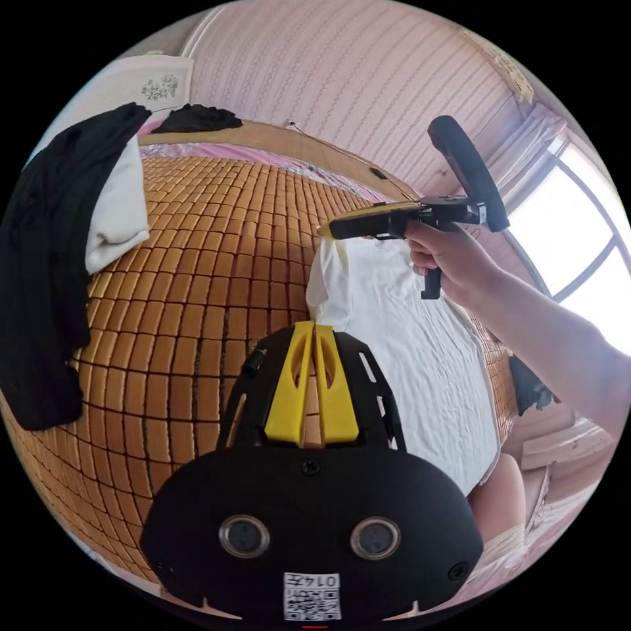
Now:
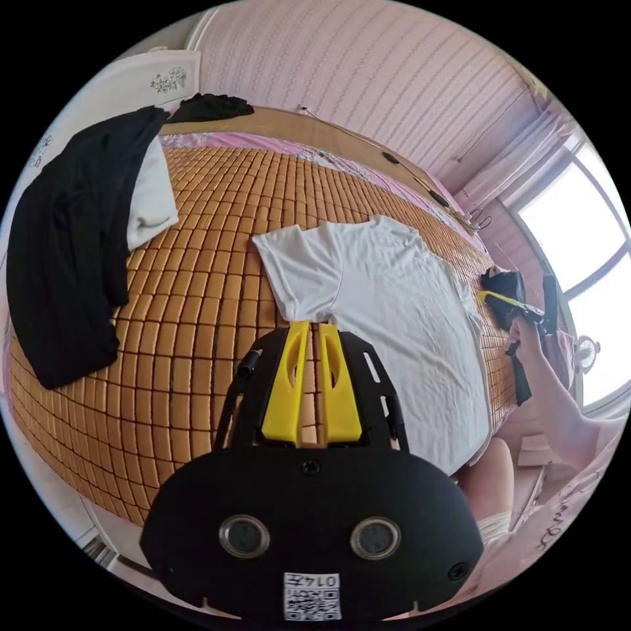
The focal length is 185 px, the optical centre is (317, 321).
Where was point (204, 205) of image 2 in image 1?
[182, 219]
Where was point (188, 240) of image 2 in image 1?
[160, 261]
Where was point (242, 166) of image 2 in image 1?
[228, 177]
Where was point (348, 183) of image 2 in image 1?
[340, 197]
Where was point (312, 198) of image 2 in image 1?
[304, 213]
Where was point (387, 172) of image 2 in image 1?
[376, 187]
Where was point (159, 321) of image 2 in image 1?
[124, 368]
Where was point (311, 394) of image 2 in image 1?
hidden
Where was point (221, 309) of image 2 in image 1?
[201, 352]
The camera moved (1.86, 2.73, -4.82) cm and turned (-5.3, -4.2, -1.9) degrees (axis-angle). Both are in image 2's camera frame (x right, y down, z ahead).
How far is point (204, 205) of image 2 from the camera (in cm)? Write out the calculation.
Same point in image 1: (182, 219)
Lens distortion: too large to triangulate
Depth ≈ 26.9 cm
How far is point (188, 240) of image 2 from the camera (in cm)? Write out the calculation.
Same point in image 1: (160, 261)
Lens distortion: too large to triangulate
Depth ≈ 23.8 cm
